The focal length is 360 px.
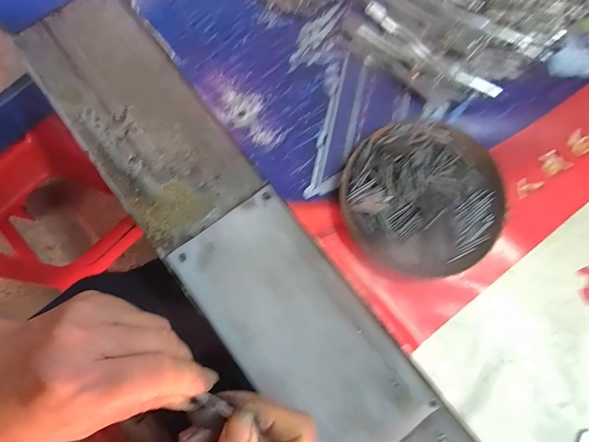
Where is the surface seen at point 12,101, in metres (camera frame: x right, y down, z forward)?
(-0.338, -0.143, 0.428)

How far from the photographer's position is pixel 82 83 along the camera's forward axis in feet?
1.03

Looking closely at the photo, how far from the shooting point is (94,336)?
172mm

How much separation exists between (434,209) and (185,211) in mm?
193

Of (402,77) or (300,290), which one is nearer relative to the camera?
(300,290)

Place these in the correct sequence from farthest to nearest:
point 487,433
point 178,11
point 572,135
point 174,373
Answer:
point 178,11 > point 572,135 > point 487,433 > point 174,373

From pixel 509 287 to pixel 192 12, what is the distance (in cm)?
34.6

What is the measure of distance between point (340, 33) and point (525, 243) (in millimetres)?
226

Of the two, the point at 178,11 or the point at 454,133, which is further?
the point at 178,11

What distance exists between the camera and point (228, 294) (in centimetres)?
26.1

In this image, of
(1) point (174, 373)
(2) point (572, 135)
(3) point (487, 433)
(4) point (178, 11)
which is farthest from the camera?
(4) point (178, 11)

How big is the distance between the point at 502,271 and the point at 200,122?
0.26m

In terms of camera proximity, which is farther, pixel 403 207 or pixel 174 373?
pixel 403 207

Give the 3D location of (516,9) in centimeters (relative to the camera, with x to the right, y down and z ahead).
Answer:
(17.5, -16.6, 28.0)

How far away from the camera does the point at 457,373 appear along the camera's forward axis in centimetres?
24.6

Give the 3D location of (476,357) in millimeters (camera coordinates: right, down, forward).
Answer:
(127, 95, 250)

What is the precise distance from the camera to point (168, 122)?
0.30m

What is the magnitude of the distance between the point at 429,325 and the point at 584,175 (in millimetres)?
169

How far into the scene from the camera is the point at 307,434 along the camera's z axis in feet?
0.63

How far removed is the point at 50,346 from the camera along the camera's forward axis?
0.533 ft

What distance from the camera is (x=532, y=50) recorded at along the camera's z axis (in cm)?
28.6

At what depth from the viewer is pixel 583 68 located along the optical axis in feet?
0.94

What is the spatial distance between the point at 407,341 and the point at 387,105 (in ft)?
0.60
